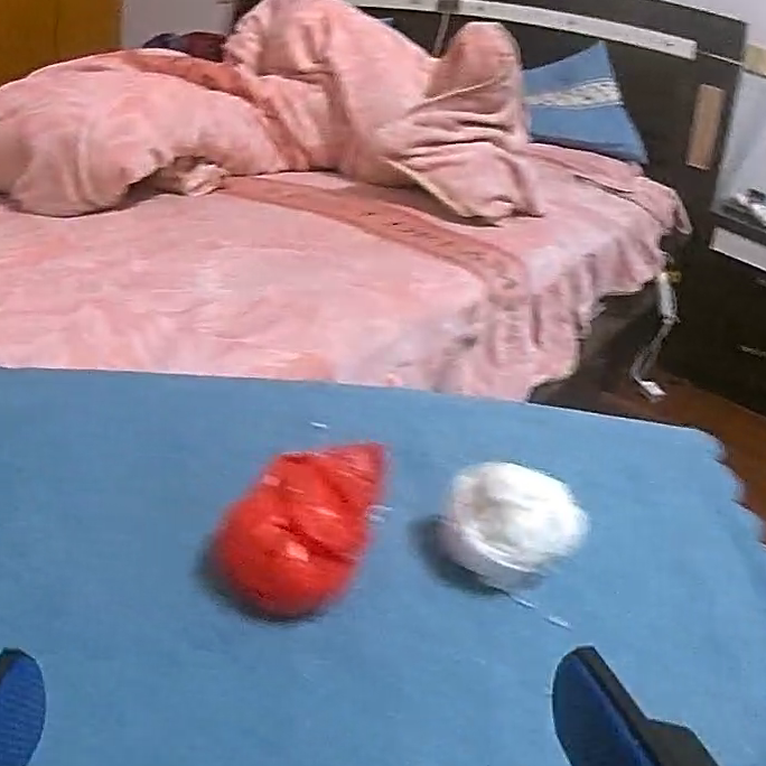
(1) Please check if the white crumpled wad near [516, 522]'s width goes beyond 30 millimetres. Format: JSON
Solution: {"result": true}
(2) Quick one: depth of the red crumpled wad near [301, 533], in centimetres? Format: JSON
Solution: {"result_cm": 23.7}
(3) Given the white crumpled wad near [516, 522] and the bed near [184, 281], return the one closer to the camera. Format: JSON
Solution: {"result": "white crumpled wad"}
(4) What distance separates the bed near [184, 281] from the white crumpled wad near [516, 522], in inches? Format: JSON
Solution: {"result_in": 19.4}
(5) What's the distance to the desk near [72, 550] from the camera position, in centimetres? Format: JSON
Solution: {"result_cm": 27.4}
